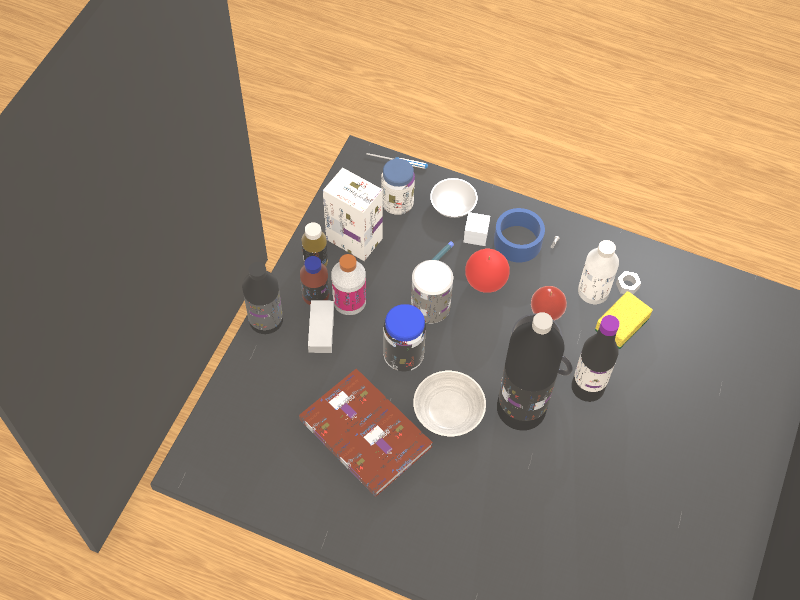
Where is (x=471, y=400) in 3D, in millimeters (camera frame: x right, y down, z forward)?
(127, 178, 2017)

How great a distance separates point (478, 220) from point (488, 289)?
15.2 centimetres

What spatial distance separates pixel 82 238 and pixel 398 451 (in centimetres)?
65.2

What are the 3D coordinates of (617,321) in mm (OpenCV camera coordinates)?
(353, 35, 1847)

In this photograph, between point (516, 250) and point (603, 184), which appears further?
point (603, 184)

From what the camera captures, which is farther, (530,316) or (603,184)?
(603,184)

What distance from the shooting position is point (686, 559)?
188.3 centimetres

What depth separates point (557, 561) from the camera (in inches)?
73.95

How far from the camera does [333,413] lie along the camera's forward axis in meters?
1.99

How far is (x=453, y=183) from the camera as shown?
2252mm

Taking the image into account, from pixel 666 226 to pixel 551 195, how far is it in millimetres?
313

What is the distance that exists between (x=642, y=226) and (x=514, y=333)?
1295 millimetres

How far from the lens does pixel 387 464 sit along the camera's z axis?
76.44 inches

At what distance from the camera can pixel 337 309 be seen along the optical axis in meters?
2.11

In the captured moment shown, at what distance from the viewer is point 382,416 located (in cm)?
198.7

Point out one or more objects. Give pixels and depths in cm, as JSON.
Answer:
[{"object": "bottle", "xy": [598, 273], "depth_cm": 204.4}, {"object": "bowl", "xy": [453, 197], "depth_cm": 224.9}]

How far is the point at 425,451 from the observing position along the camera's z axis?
1.97 m

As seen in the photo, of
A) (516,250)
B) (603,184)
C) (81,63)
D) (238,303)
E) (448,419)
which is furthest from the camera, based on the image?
(603,184)
